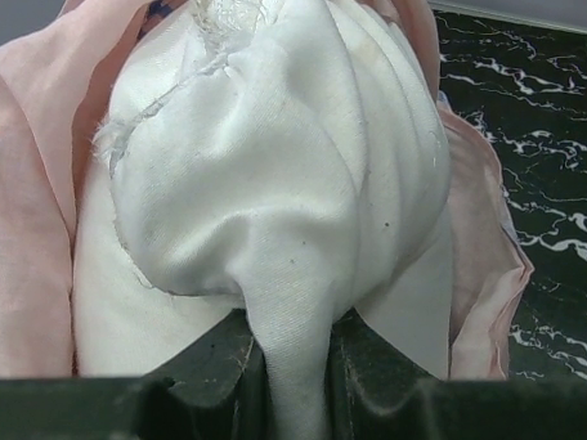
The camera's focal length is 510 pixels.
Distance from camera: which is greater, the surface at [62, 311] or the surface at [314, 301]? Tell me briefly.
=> The surface at [62, 311].
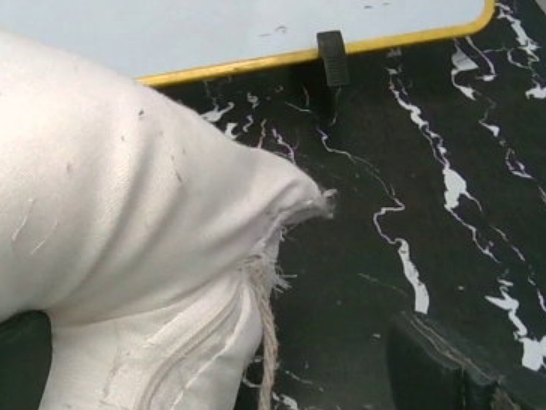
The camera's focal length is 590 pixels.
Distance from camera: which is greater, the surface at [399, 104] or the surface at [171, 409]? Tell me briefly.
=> The surface at [399, 104].
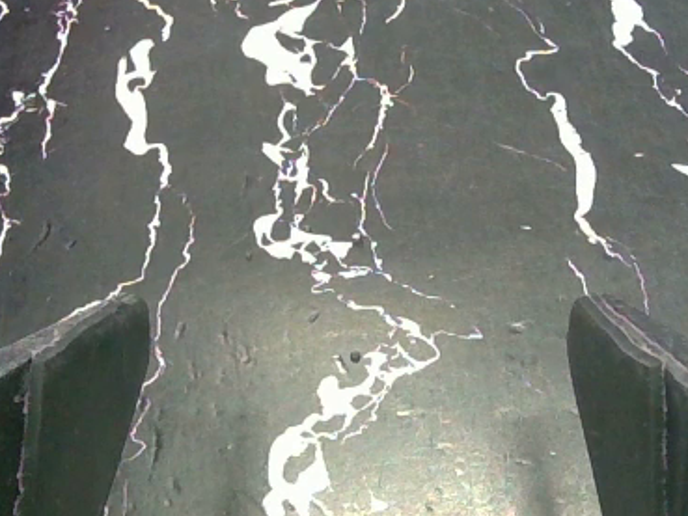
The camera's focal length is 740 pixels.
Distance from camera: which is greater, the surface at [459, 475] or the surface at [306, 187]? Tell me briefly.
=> The surface at [306, 187].
